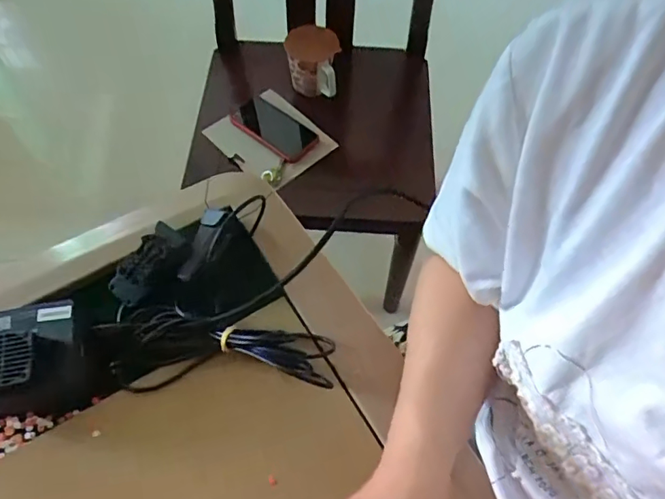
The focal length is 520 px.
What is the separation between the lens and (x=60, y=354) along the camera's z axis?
0.410m

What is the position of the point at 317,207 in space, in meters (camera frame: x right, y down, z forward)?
(-0.028, -0.076, 0.947)

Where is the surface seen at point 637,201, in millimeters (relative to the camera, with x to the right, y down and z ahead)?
(137, -22, 235)

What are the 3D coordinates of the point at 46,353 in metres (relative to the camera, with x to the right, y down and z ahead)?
(-0.222, 0.080, 0.406)

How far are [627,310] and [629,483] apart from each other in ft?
0.353

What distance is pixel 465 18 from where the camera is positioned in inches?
44.16

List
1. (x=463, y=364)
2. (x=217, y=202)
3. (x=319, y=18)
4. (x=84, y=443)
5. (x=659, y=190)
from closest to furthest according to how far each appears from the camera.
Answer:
(x=659, y=190) < (x=463, y=364) < (x=84, y=443) < (x=217, y=202) < (x=319, y=18)

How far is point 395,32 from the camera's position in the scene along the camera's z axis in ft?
3.761

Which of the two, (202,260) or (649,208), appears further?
(202,260)

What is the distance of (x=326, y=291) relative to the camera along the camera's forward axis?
0.462m

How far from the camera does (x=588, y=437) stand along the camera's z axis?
0.301 m

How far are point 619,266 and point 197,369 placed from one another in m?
0.317

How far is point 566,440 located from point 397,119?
89.4cm

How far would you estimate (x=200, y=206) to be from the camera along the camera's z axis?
1.666 feet

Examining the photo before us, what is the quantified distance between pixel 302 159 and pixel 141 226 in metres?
0.491

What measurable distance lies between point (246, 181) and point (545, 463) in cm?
36.2

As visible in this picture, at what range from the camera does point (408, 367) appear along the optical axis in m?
0.371

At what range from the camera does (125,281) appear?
1.486 ft

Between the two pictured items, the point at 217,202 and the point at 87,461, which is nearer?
the point at 87,461

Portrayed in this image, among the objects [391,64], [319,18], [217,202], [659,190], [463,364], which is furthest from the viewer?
[391,64]

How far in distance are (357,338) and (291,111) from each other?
55.8 cm

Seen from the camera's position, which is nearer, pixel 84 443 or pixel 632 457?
pixel 632 457

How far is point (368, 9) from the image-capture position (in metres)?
1.044
